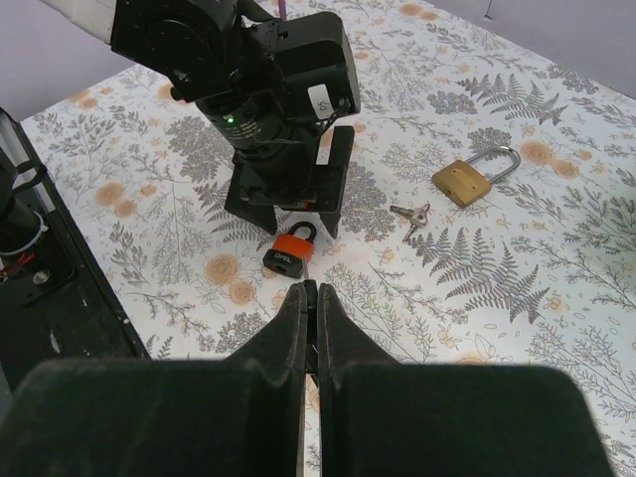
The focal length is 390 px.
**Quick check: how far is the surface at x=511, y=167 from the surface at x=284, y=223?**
Just about 29.3 centimeters.

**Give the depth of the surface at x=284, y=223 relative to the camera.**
The camera is 48.2 centimeters from the surface at x=284, y=223.

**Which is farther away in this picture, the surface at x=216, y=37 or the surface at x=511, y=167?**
That would be the surface at x=511, y=167.

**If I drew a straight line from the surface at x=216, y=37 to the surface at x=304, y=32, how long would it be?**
approx 6.1 centimeters

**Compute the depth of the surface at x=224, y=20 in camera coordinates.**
The surface at x=224, y=20 sits about 23.6 centimeters away.

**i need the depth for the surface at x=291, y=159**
The depth is 35.8 centimeters.

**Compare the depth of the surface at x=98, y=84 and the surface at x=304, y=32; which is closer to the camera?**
The surface at x=304, y=32 sits closer.

